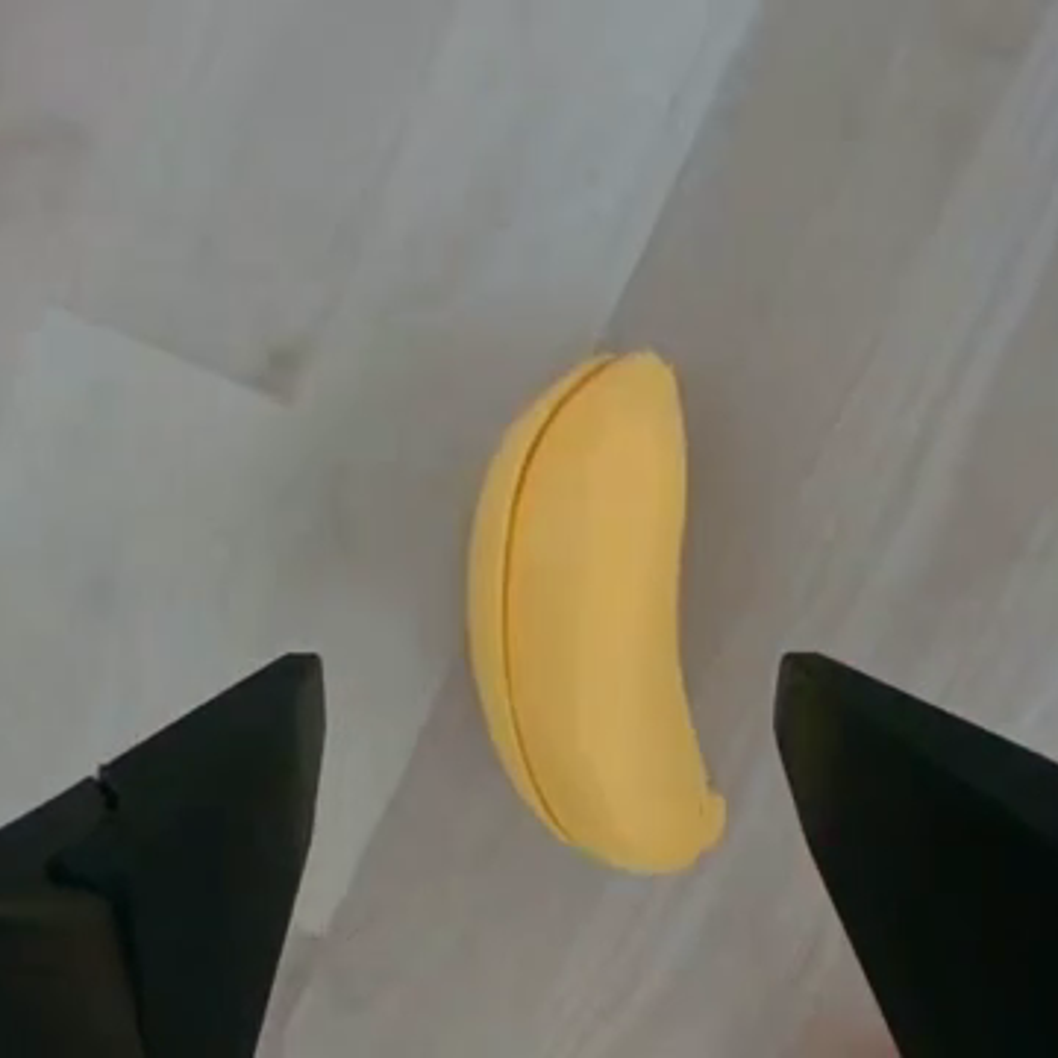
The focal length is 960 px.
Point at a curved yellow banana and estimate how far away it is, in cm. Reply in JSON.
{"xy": [577, 527], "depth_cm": 14.6}
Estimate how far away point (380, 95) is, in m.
0.156
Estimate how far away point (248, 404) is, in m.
0.165
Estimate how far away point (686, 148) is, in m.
0.161
